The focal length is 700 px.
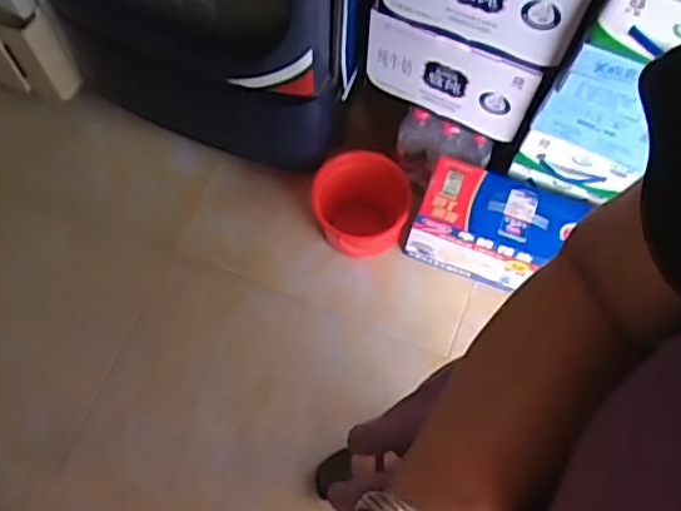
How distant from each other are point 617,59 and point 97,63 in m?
0.883

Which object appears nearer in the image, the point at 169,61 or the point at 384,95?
the point at 169,61

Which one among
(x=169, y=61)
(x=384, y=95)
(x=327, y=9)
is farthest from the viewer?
(x=384, y=95)

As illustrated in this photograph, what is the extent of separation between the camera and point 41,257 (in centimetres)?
139.7

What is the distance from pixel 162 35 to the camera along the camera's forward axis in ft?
3.615

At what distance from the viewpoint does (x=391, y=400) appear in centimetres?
131.0

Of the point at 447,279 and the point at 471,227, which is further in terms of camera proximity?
the point at 447,279

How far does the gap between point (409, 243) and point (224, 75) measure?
0.480 metres

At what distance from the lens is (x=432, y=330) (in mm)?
1338

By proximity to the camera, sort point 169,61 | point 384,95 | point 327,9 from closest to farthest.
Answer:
point 327,9 → point 169,61 → point 384,95

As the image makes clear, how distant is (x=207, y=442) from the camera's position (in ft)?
4.079

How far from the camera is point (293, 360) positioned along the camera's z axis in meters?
1.321

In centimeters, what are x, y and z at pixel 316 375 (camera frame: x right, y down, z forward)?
(-4.6, 22.5, 131.6)

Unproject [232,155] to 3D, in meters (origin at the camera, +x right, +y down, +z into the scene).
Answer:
(-0.208, -0.191, 1.340)

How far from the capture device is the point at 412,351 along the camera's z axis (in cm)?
132.9

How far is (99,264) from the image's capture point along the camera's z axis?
1384 mm

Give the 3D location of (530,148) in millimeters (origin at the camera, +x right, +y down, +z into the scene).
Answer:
(318, -179, 1181)

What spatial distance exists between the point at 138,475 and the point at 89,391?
209 mm

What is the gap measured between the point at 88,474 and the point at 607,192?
1008 millimetres

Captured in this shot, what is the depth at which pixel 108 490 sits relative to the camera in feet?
3.873

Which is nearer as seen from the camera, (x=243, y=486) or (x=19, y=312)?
(x=243, y=486)

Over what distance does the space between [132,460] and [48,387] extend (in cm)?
24.7

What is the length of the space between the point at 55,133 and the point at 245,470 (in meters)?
0.771
